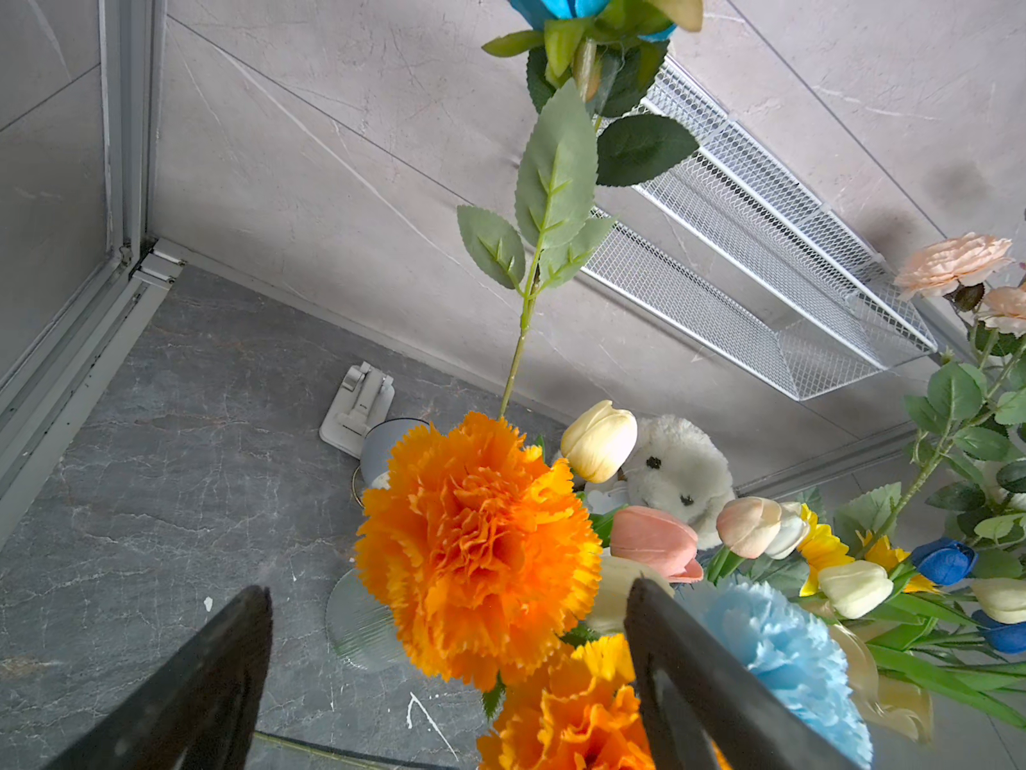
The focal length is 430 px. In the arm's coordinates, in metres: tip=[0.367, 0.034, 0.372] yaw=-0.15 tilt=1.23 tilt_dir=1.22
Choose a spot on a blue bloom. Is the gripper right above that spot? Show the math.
Blue bloom: pixel (768, 632)
Where the gripper would land: (224, 719)
Offset right in the image ≈ 0.101 m
Offset up in the image ≈ 0.003 m
Image right, in the arm's axes = (cos(yaw), sin(yaw)) = (cos(-0.15), sin(-0.15)) = (0.989, -0.149)
Image up, in the arm's axes = (-sin(yaw), cos(yaw)) = (0.149, 0.989)
Move = offset right * image right + offset up * image up = 0.101 * (0.989, -0.149) + 0.003 * (0.149, 0.989) = (0.100, -0.012) m
Target = tip + move = (0.367, 0.034) + (0.100, -0.012) = (0.467, 0.022) m
Length of the move = sqrt(0.100^2 + (-0.012)^2) = 0.101 m
Lined up (within 0.02 m)? 0.101 >= 0.02, so no
